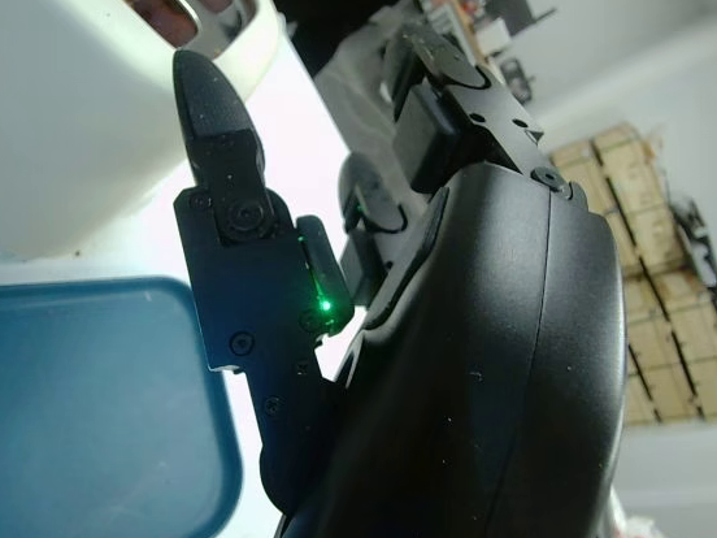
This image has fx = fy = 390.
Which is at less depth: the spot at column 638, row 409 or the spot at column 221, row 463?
The spot at column 221, row 463.
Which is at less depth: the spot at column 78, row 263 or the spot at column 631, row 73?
The spot at column 78, row 263.
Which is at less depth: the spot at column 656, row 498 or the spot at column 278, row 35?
The spot at column 278, row 35.
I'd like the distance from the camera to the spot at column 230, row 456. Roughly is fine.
Approx. 261 mm.
